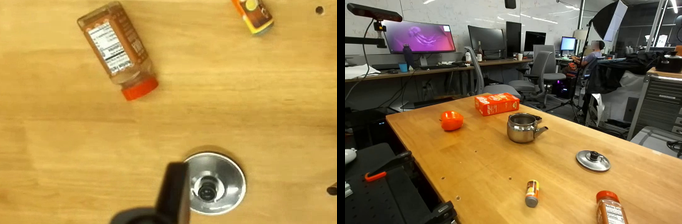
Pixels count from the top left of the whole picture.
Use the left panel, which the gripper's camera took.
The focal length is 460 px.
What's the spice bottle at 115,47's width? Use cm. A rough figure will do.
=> Around 5 cm.
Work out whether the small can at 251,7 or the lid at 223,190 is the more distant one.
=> The lid.
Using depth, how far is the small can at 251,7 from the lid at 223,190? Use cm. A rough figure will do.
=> Around 24 cm.
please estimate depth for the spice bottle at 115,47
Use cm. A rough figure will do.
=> Around 51 cm.
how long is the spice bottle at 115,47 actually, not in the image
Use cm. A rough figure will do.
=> Around 11 cm.
